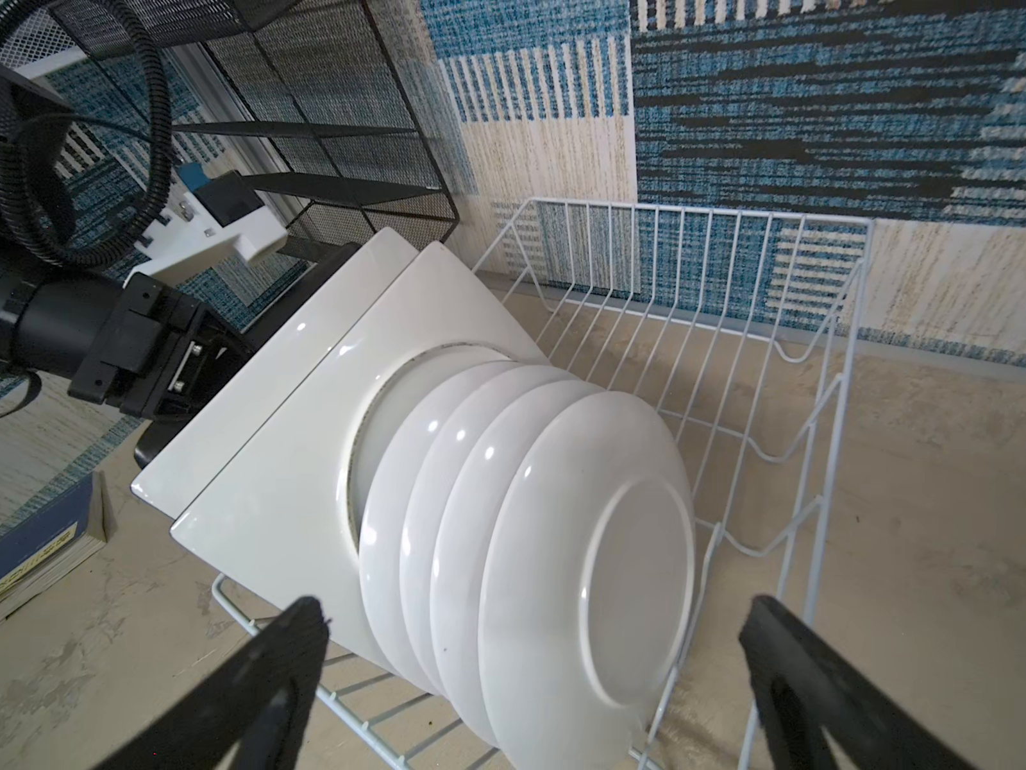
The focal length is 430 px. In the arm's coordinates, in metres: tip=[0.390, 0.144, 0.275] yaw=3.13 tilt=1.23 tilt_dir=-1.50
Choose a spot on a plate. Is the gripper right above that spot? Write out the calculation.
Plate: pixel (591, 559)
Where the gripper would land: (609, 731)
Gap right in the image: about 0.005 m (measured in the arm's xy plane; from this camera angle, the point appears left of the landing spot)
Gap up in the image: about 0.056 m
Image right, in the arm's axes = (cos(yaw), sin(yaw)) = (cos(3.13), sin(3.13)) = (-1.000, 0.012)
Image up, in the arm's axes = (-sin(yaw), cos(yaw)) = (-0.012, -1.000)
Move = gap right * image right + gap up * image up = 0.005 * (-1.000, 0.012) + 0.056 * (-0.012, -1.000) = (-0.006, -0.056) m
Target = tip + move = (0.390, 0.144) + (-0.006, -0.056) = (0.384, 0.088) m
Distance to move = sqrt((-0.006)^2 + (-0.056)^2) = 0.056 m
Lined up (within 0.02 m)? 0.056 >= 0.02, so no
